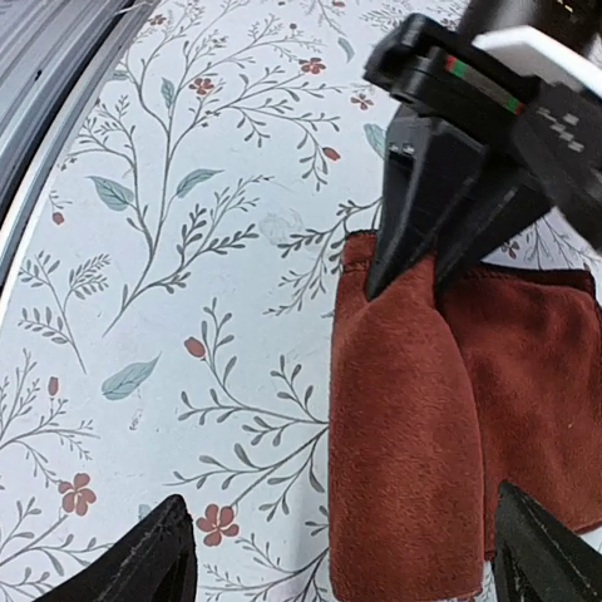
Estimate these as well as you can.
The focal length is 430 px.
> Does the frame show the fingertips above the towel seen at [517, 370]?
no
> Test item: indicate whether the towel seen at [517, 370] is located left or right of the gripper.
right
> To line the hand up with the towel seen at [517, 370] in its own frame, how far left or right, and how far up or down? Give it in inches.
3.3 right and 1.0 down
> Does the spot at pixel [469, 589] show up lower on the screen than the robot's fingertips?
yes
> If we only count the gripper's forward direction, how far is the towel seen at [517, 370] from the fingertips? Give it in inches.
3.8
